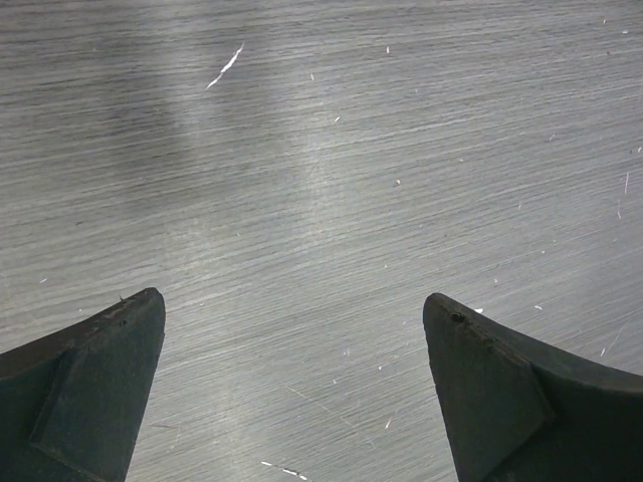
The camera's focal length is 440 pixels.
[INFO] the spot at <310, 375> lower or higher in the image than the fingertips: lower
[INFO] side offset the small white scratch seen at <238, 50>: 1.0 in to the left
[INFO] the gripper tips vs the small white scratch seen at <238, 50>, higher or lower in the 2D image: lower
